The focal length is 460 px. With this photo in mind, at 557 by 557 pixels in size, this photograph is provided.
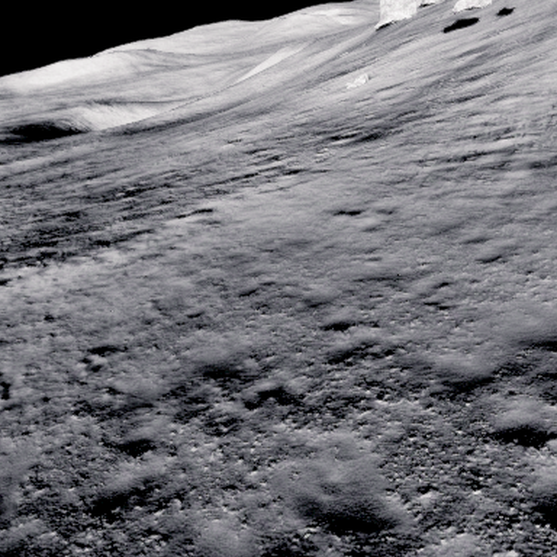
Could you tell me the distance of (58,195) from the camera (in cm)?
3414

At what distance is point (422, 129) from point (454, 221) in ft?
34.3

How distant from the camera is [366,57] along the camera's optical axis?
44968 mm

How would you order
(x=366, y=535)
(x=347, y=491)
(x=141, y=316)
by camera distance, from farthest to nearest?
(x=141, y=316) → (x=347, y=491) → (x=366, y=535)

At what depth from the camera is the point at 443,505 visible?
17.7 feet

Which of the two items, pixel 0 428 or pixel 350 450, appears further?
pixel 0 428

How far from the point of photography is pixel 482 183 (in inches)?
532

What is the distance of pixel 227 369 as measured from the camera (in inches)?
363

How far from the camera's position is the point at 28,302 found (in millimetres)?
15896

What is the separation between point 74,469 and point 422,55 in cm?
3723

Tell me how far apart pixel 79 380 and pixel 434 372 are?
7.42 meters

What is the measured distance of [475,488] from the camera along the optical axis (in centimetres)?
544

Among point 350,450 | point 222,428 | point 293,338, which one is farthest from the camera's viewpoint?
point 293,338

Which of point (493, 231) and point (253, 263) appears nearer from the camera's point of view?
point (493, 231)

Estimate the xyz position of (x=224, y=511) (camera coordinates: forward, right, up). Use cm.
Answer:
(635, -67, -295)

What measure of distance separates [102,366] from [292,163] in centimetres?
1525

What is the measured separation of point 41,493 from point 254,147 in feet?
81.4

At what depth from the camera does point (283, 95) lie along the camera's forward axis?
46.2 metres

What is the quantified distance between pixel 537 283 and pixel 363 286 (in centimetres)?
356

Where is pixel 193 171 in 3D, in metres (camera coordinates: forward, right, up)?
(28.41, -5.11, 6.64)

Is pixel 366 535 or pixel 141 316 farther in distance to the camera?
pixel 141 316

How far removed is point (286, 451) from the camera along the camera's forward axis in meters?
6.89

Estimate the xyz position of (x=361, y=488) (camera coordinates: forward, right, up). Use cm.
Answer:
(596, 106, -257)
